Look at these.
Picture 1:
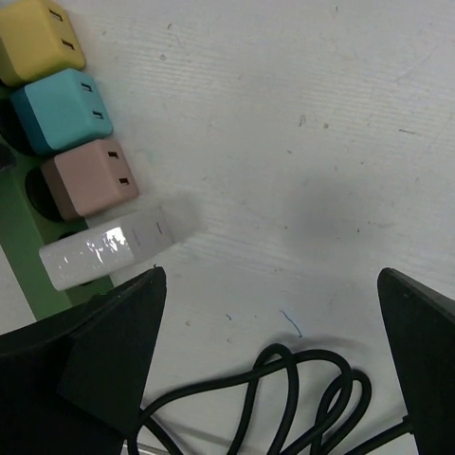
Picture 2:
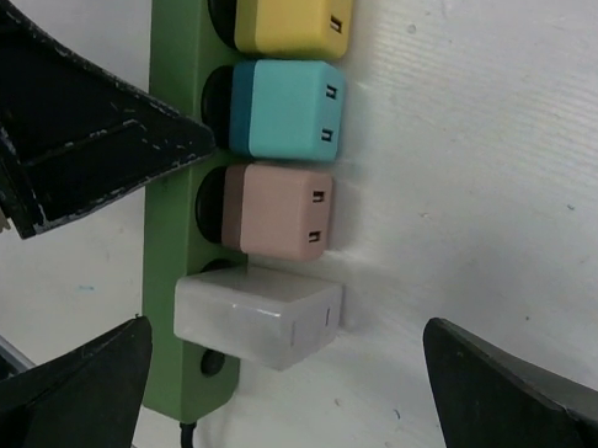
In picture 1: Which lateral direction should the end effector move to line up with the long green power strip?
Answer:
Left
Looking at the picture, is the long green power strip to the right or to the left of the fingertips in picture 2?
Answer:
Left
